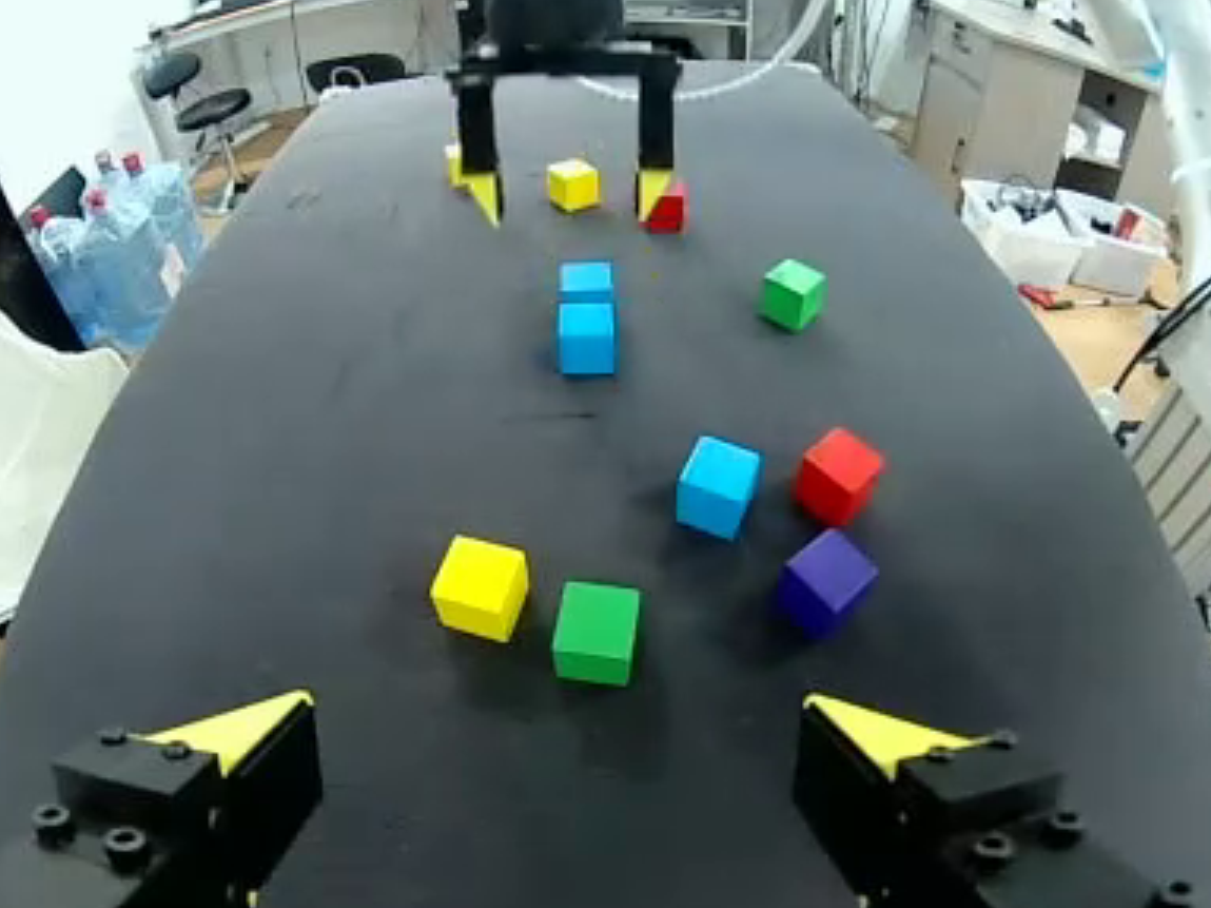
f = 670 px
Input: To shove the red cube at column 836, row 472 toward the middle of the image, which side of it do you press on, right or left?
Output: right
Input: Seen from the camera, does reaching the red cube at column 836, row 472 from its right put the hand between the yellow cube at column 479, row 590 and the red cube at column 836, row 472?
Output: no
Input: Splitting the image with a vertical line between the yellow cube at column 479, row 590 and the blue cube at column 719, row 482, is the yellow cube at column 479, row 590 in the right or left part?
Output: left
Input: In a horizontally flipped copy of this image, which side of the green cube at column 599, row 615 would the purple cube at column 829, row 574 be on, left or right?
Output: left
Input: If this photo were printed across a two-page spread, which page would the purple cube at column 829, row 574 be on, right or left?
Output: right
